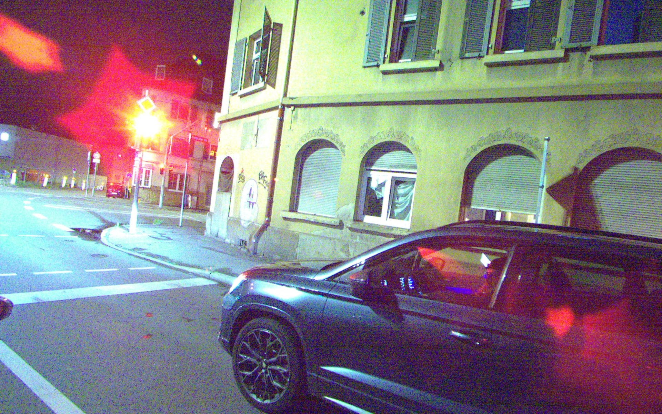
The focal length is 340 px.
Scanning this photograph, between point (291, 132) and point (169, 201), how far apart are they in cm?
2585

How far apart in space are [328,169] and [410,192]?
80.5 inches

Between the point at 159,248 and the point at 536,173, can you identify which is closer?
the point at 536,173

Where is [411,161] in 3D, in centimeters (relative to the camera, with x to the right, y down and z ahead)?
(171, -114, 738)

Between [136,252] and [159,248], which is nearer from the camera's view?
[136,252]

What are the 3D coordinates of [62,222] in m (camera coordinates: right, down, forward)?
(-9.27, 0.19, 11.67)

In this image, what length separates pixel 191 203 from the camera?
3147 centimetres

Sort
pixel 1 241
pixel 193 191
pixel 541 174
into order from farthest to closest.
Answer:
1. pixel 193 191
2. pixel 1 241
3. pixel 541 174

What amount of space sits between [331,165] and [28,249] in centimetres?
662

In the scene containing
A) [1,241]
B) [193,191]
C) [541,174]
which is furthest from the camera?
[193,191]

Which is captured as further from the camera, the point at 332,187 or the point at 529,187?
the point at 332,187

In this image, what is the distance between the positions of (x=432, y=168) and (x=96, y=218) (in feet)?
45.7

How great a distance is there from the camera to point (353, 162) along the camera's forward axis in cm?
775

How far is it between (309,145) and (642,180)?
6.50m

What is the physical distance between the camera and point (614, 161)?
5.79 m

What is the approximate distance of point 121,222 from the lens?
13836mm

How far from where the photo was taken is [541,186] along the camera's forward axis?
5.59 m

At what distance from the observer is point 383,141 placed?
7.43 metres

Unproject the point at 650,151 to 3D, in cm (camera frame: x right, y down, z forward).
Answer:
(513, -101, 550)

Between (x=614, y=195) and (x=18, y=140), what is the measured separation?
76615mm

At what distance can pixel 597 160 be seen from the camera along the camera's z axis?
19.3 feet

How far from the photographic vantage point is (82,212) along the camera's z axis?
51.2 ft

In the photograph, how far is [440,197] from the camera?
686 cm
